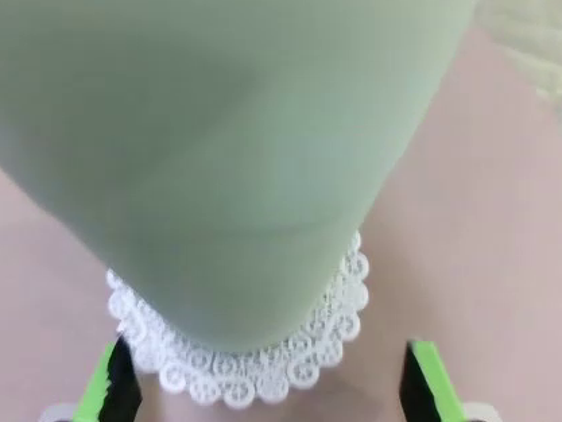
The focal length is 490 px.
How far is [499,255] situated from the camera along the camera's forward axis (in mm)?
183

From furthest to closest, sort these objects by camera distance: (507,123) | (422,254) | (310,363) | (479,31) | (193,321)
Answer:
(479,31) → (507,123) → (422,254) → (310,363) → (193,321)

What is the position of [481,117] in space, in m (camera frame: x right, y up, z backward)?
(0.096, 0.044, -0.217)

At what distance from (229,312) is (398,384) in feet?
0.236

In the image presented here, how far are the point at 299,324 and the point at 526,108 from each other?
6.25 inches

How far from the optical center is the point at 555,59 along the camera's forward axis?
0.490 m

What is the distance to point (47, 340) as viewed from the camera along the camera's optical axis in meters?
0.164

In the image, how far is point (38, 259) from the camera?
18.0cm

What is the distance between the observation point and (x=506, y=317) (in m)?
0.170

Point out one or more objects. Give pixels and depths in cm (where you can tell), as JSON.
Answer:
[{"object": "pale mint green cup", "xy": [189, 107]}, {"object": "lacy white coaster", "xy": [237, 375], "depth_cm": 15.9}]

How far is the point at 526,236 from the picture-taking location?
7.35 inches

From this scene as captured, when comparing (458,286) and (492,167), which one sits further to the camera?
(492,167)

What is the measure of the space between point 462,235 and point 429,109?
0.065 metres

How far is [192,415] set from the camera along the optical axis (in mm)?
153

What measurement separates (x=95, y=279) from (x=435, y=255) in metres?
0.132

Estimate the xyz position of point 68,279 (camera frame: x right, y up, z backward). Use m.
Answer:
(-0.083, -0.027, -0.176)

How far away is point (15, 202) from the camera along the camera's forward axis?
0.192 metres

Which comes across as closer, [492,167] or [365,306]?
[365,306]
